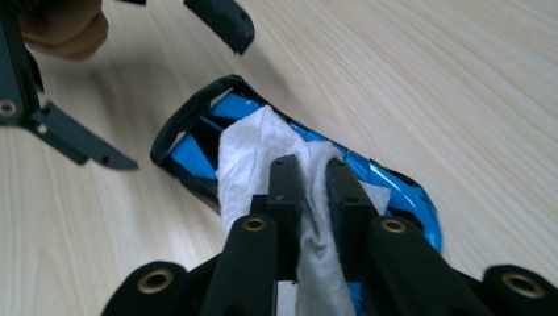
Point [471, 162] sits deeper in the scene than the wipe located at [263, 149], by 0.066m.
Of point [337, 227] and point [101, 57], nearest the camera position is point [337, 227].
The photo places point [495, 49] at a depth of 0.198m.
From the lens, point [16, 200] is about 0.179m away.
